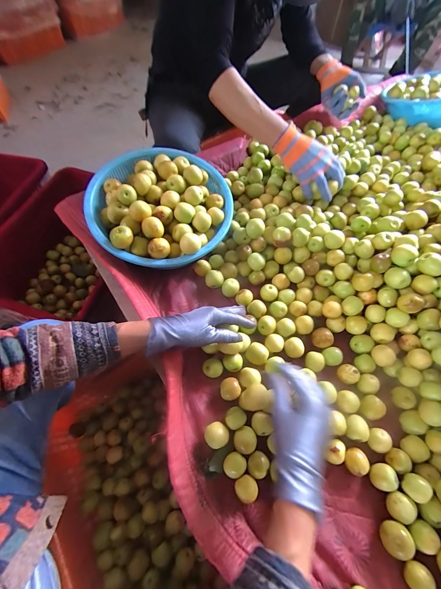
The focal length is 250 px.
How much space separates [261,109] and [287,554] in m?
0.690

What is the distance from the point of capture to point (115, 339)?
0.317 metres

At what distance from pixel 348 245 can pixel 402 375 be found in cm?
24.3

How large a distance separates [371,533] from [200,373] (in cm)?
31.2

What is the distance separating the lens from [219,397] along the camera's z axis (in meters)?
0.409

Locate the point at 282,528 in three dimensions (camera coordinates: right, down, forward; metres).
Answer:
(0.057, 0.216, 0.231)

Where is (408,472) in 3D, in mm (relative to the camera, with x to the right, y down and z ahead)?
(263, 248, 349)

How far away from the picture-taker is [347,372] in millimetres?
413

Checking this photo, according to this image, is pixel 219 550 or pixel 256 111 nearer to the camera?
pixel 219 550

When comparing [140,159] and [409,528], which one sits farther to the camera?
[140,159]

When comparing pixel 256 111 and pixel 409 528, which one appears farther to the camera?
pixel 256 111

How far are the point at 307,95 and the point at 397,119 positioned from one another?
307 mm

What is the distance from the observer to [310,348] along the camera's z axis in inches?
17.52

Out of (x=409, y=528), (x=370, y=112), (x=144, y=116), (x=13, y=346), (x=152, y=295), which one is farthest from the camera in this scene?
(x=144, y=116)

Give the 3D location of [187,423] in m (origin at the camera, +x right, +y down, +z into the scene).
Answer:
(-0.050, 0.193, 0.377)

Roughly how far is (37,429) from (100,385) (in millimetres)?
202

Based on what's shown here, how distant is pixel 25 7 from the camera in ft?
4.550

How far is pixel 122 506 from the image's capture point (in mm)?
464

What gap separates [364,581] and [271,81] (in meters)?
1.235

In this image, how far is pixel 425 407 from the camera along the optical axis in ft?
1.230

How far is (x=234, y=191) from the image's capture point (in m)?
0.600

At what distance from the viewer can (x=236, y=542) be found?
12.25 inches

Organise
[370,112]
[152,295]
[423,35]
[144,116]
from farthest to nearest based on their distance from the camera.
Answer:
1. [423,35]
2. [144,116]
3. [370,112]
4. [152,295]
